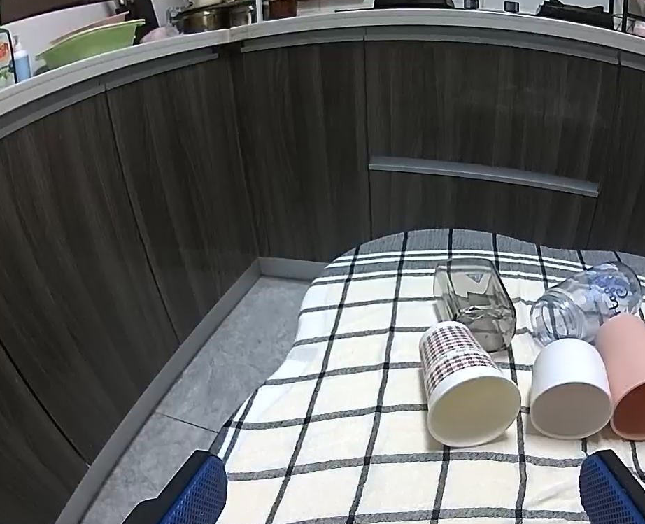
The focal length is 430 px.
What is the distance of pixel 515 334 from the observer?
1.338ft

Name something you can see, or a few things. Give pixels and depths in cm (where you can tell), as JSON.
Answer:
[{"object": "grey glass cup", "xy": [474, 306]}, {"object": "kitchen counter", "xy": [478, 29], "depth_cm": 83.2}]

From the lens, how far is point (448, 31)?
2.832 ft

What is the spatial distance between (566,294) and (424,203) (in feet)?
2.54

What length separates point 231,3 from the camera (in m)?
1.38

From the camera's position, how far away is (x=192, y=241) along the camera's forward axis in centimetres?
109.5

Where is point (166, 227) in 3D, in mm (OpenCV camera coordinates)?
(-378, -92, 996)

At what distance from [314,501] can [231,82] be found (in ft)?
3.67

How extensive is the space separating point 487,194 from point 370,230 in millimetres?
345

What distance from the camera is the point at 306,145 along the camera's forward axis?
115.8 cm

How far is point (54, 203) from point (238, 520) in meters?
0.67

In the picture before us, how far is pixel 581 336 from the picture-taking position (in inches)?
13.74

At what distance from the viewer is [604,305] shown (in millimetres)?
348

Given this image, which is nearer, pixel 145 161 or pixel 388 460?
pixel 388 460

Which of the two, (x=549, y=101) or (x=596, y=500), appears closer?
(x=596, y=500)

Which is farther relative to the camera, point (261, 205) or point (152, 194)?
point (261, 205)

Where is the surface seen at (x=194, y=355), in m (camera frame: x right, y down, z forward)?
(-0.367, 0.249, 1.155)

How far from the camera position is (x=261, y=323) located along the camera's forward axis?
1.27 meters
